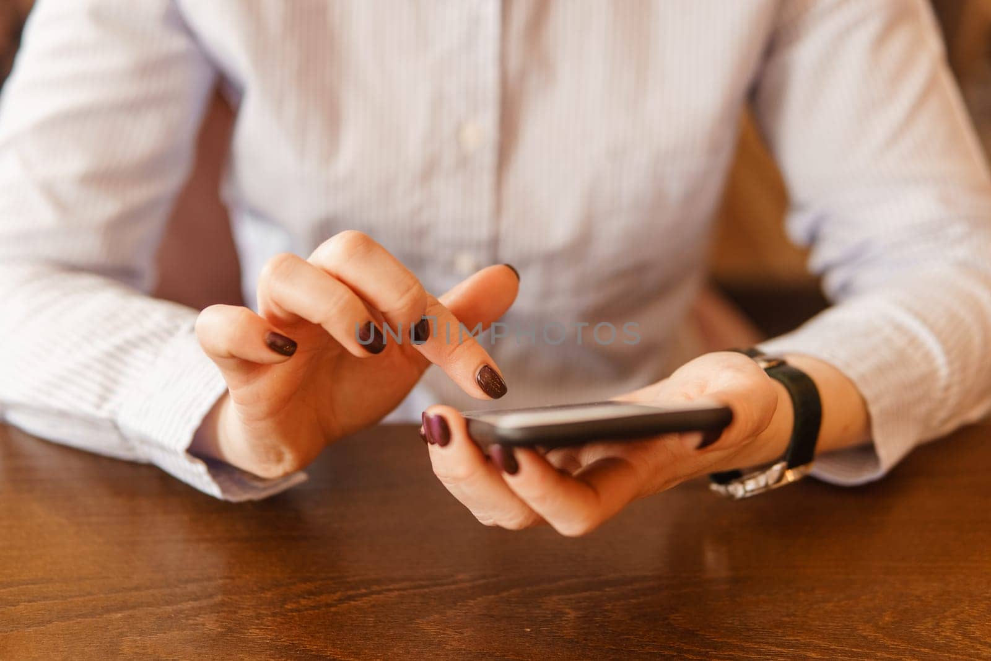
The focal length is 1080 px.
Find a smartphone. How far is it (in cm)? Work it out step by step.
Position in the image: (593, 423)
Opposite edges: (468, 429), (731, 415)
Size in the image = sqrt((731 - 468)^2 + (429 - 415)^2) = 263 px
Physical size: about 10.8 cm
Distance from the camera = focal length * physical size / size in the image = 1080 * 10.8 / 263 = 44.3 cm
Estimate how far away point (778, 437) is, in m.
0.609
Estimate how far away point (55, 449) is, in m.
0.653
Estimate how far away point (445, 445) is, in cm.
47.0
